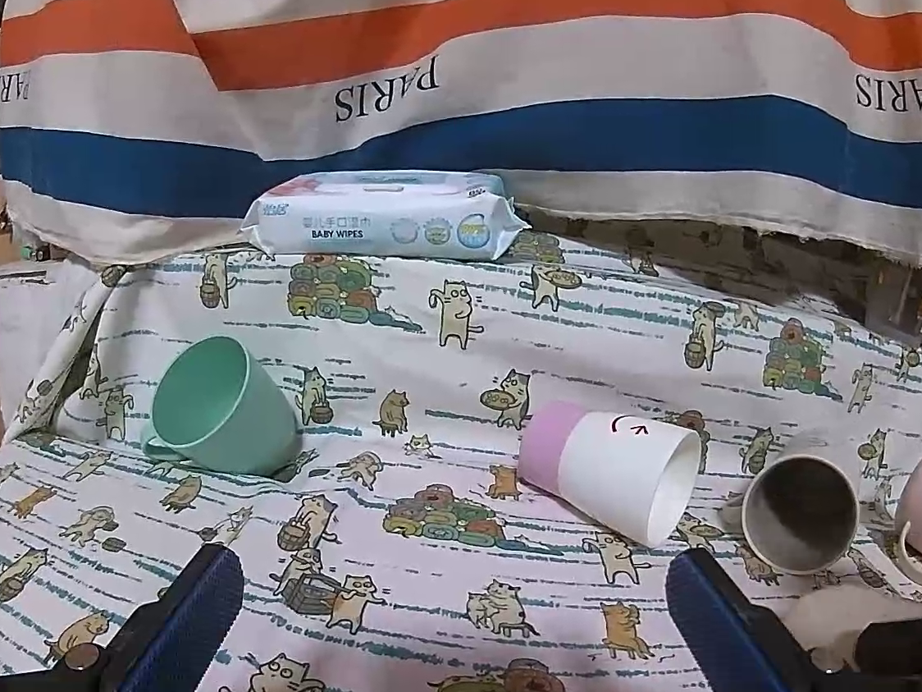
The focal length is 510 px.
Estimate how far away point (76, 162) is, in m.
0.306
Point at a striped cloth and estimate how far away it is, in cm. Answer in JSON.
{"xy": [765, 41], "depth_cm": 25.8}
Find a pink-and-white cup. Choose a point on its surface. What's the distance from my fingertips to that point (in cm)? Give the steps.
Where the fingertips would meet: at (450, 535), depth ≈ 13.1 cm
Pink-and-white cup: at (628, 471), depth ≈ 27.7 cm
Ahead = object depth − fingertip depth = 27.7 − 13.1 = 14.6 cm
Right of the fingertips ≈ 10.3 cm
Down from the fingertips ≈ 0.4 cm
Straight-line distance = √(ahead² + right² + down²) = √(14.6² + 10.3² + 0.4²) = 17.9 cm
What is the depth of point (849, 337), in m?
0.352
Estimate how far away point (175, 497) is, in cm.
30.2
